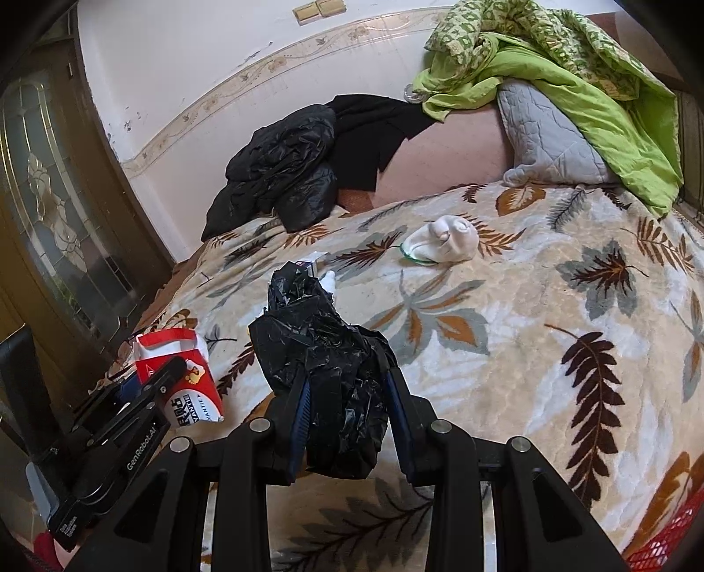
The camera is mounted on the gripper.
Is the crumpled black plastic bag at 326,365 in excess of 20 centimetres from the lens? no
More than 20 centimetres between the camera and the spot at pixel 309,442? no
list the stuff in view A black plastic bag, a red and white carton, a white balled-up cloth, a green blanket, a grey pillow, dark clothing, a leaf-print bed cover, a door with patterned glass, and gripper parts.
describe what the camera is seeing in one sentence A gripper holds a crumpled black plastic bag over a bed with a leaf-patterned cover, with a few items and bedding scattered around on it.
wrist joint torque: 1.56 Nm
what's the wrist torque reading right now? The wrist joint torque is 1.56 Nm.
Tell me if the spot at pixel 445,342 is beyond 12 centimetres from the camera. yes
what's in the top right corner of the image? It's a bunched-up green blanket with a patterned side.
